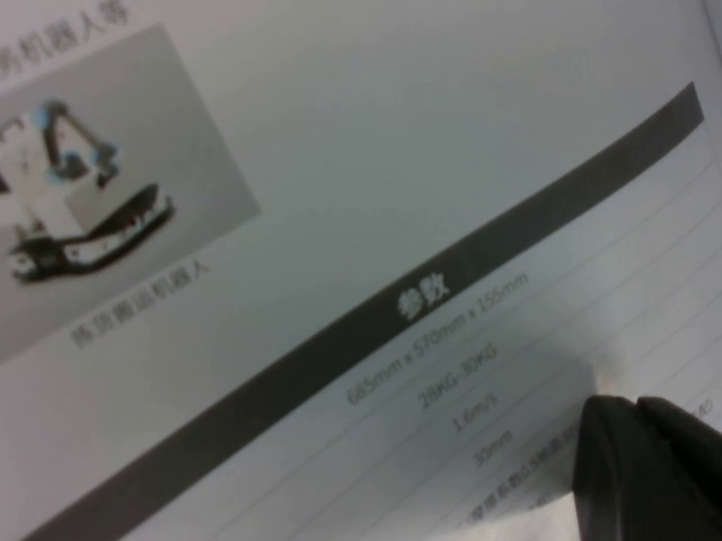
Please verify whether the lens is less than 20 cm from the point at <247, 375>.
yes
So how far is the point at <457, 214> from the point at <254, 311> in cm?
roughly 3.8 cm
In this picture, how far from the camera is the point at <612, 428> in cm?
roughly 9.8 cm
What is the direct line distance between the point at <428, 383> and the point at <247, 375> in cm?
roughly 3.1 cm
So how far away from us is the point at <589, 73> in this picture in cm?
roughly 12.2 cm
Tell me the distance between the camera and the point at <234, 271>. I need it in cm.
roughly 9.3 cm
